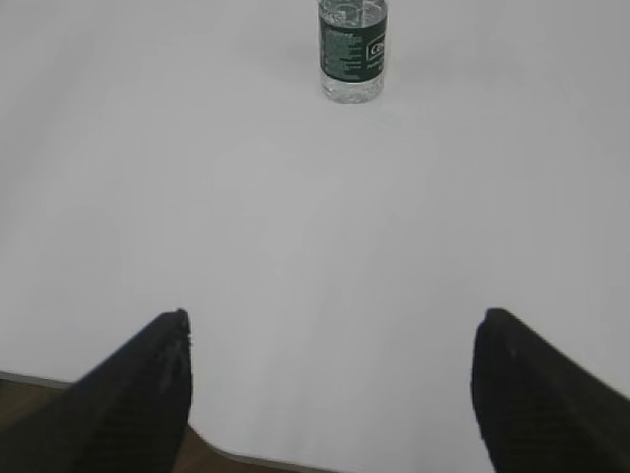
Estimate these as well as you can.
Determine whether the surface at x=623, y=448 is positioned at a distance of less than 0.04 m from the camera. Answer in JSON.
=> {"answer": false}
Please determine whether the surface at x=241, y=421 is closer to the camera than the surface at x=574, y=180. Answer in JSON.
=> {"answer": true}
Which sits further from the lens, the surface at x=260, y=381 or the surface at x=209, y=109? Answer in JSON.
=> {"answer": "surface at x=209, y=109"}
When you look at this picture and think about how far things are from the camera, which would you say is nearer, the surface at x=49, y=235 or the surface at x=612, y=48? Answer in JSON.
=> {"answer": "surface at x=49, y=235"}
Measure how far the surface at x=241, y=421 and the surface at x=209, y=109 are from each other. (in m) Answer in JSON.
=> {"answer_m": 0.285}
Work out how far the surface at x=49, y=235 is from the surface at x=260, y=381. (in m) Answer in JSON.
=> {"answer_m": 0.205}
